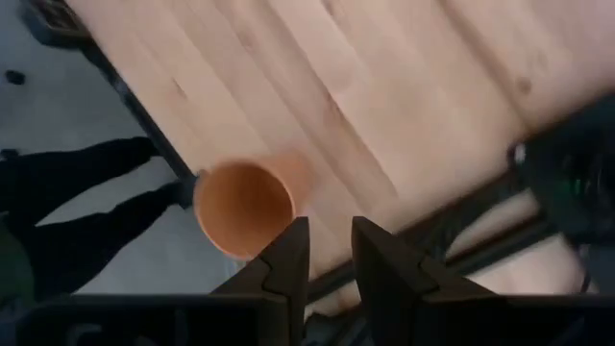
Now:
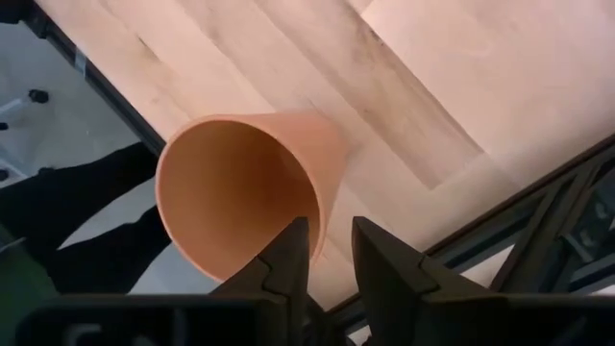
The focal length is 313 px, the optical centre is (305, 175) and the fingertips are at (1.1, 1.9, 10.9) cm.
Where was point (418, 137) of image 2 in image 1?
[359, 178]
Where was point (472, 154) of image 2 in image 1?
[391, 193]
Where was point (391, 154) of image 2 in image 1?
[341, 186]
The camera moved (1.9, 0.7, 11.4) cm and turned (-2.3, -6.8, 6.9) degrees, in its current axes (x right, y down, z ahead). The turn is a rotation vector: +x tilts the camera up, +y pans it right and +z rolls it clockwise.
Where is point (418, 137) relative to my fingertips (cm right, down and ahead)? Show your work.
In image 1: (359, 178)
Lens distortion: small
With the camera's turn undone = (359, 178) rotated by (2.3, 6.8, -6.9) degrees = (397, 156)
Shift in x = 397 − 418 = -21 px
Pixels from centre = 397 − 305 = 92 px
Depth = (focal length × move right − pixels from centre × move ahead) ÷ shift = (313 × 1.9 − 92 × 11.4) ÷ (-21) = (594.7 − 1048.8) ÷ (-21) = -454.1 ÷ (-21) = 21.6 cm
Right of the camera = (x − centre x) × depth ÷ focal length = (418 − 305) × 21.6 ÷ 313 = 7.8 cm
Down from the camera = (y − centre y) × depth ÷ focal length = (137 − 175) × 21.6 ÷ 313 = -2.6 cm
From the fingertips = (right, down, depth) − fingertips = (7.8, -2.6, 21.6) − (1.1, 1.9, 10.9) = (6.7, -4.5, 10.7) cm
Is that point where the fingertips would close? no
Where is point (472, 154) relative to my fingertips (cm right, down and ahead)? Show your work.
In image 1: (391, 193)
Lens distortion: small
With the camera's turn undone = (391, 193) rotated by (2.3, 6.8, -6.9) degrees = (433, 168)
Shift in x = 433 − 472 = -39 px
Pixels from centre = 433 − 305 = 128 px
Depth = (focal length × move right − pixels from centre × move ahead) ÷ shift = (313 × 1.9 − 128 × 11.4) ÷ (-39) = (594.7 − 1459.2) ÷ (-39) = -864.5 ÷ (-39) = 22.2 cm
Right of the camera = (x − centre x) × depth ÷ focal length = (472 − 305) × 22.2 ÷ 313 = 11.8 cm
Down from the camera = (y − centre y) × depth ÷ focal length = (154 − 175) × 22.2 ÷ 313 = -1.5 cm
From the fingertips = (right, down, depth) − fingertips = (11.8, -1.5, 22.2) − (1.1, 1.9, 10.9) = (10.7, -3.4, 11.3) cm
Is that point where the fingertips would close? no
